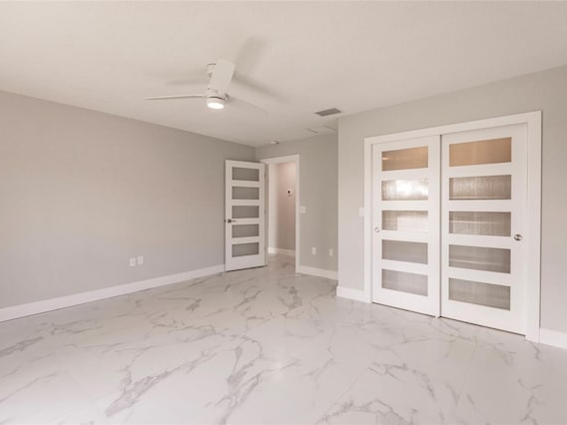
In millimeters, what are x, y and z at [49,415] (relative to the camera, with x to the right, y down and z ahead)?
(-1389, 1209, 1790)

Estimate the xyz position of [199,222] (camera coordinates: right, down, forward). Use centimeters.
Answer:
(-147, 18, 518)

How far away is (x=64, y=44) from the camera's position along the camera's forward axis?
7.72 ft

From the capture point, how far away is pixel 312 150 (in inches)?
208

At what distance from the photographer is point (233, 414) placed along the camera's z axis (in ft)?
5.79

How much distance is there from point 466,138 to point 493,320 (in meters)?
1.90

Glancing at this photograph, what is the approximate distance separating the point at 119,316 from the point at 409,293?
337cm

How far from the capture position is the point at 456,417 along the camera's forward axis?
5.54 feet

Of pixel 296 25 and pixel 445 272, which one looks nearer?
pixel 296 25

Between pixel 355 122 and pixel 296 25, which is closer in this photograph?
pixel 296 25

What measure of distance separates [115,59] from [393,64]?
241 centimetres

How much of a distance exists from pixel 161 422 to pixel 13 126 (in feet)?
11.7

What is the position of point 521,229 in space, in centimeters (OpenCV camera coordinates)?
(229, 17, 271)

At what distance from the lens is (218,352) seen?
2.50 metres

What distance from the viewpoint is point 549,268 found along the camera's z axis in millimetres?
2526

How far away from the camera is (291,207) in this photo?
7559 mm

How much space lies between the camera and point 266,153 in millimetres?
5971

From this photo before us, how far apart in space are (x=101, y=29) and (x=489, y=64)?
312 centimetres

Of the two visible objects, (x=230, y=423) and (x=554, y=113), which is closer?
(x=230, y=423)

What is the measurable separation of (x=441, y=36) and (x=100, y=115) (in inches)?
160

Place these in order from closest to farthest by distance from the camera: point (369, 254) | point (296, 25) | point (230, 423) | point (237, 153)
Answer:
point (230, 423) < point (296, 25) < point (369, 254) < point (237, 153)

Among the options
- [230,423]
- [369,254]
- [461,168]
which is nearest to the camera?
[230,423]

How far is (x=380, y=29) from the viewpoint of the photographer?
2048mm
